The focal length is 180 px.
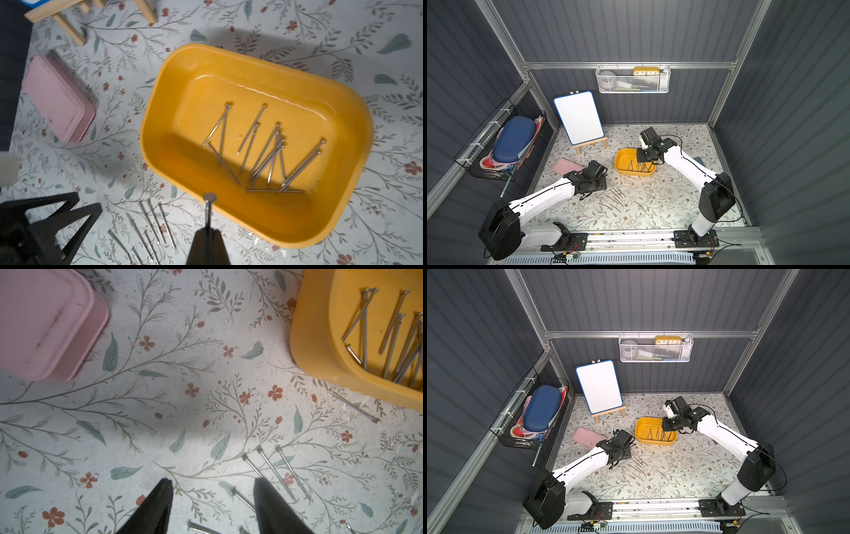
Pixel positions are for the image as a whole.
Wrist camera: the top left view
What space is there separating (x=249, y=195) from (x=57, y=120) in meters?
0.395

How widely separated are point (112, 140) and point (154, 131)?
0.464ft

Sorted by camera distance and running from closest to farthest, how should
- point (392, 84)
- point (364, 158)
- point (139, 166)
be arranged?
1. point (364, 158)
2. point (392, 84)
3. point (139, 166)

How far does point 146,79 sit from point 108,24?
154mm

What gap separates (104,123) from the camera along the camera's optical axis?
0.356 m

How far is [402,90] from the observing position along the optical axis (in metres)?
0.209

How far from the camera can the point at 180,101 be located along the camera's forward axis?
289 mm

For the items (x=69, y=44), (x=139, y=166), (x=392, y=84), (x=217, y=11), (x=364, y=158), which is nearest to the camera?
(x=364, y=158)

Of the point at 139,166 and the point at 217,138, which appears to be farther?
the point at 139,166

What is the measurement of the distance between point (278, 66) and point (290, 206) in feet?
0.552

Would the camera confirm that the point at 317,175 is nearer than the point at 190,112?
Yes

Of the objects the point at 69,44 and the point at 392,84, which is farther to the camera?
the point at 69,44

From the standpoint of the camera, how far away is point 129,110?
338mm

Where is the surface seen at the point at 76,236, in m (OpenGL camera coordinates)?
(-0.169, -0.123, -0.216)

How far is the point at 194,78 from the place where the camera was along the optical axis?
0.286 metres

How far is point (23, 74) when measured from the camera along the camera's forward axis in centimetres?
45.5

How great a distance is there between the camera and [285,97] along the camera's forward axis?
24.2 cm

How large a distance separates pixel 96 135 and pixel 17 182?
0.933 feet

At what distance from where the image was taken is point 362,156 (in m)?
0.161

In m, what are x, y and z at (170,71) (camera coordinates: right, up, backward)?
(-0.057, 0.079, -0.248)

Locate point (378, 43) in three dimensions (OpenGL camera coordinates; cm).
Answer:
(20.5, 10.0, -21.9)

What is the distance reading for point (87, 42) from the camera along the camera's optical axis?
1.270ft

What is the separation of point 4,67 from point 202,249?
632mm
